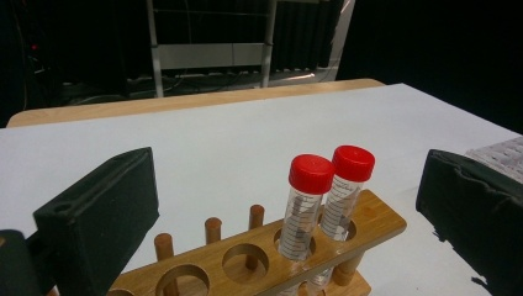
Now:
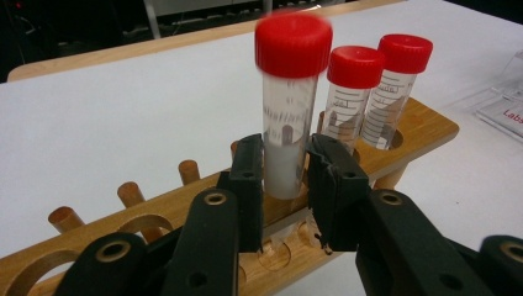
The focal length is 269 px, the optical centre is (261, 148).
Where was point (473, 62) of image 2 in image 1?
[438, 149]
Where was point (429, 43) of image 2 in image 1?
[372, 158]
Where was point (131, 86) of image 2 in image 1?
[125, 143]
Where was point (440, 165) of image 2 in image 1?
[404, 248]
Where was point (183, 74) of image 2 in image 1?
[175, 136]
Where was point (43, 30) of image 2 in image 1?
[52, 70]
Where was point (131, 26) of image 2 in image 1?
[136, 74]
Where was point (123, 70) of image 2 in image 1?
[121, 127]
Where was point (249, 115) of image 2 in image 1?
[232, 182]
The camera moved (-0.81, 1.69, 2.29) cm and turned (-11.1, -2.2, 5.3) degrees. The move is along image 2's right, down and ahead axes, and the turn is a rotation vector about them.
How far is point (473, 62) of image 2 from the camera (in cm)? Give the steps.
Same point in image 1: (438, 149)
Lens distortion: small
With the camera's turn undone = (438, 149) rotated by (11.1, 2.2, -5.3) degrees = (455, 78)
Parallax in x = 455 - 473 = -18 px
Pixels from centre = 455 - 261 = 194 px
Depth = (focal length * move right - pixels from centre * move ahead) / parallax = (269 * (-0.81) - 194 * 2.29) / (-18) = (-217.89 - 444.26) / (-18) = -662.15 / (-18) = 36.8 cm
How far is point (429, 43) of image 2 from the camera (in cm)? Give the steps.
Same point in image 1: (372, 158)
Lens distortion: small
With the camera's turn undone = (372, 158) rotated by (11.1, 2.2, -5.3) degrees = (384, 94)
Parallax in y = 94 - 43 = 51 px
Pixels from centre = 94 - 148 = -54 px
Depth = (focal length * move down - pixels from centre * move ahead) / parallax = (269 * 1.69 - (-54) * 2.29) / 51 = (454.61 - (-123.66)) / 51 = 578.27 / 51 = 11.3 cm
